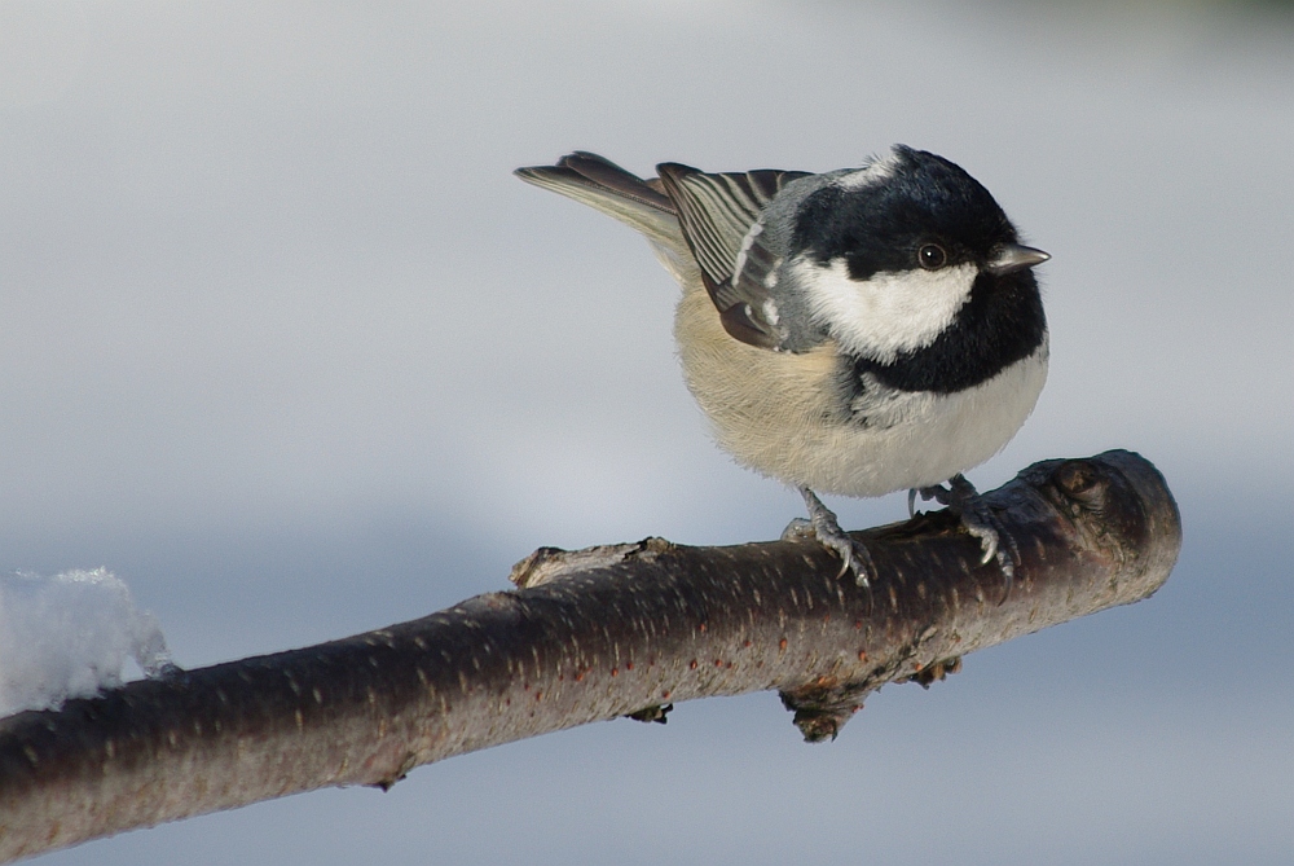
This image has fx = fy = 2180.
Prompt: The bird located at x=845, y=324 — how wide is it in reality?
Options: 8.8 cm | 5.1 cm
Response: 5.1 cm

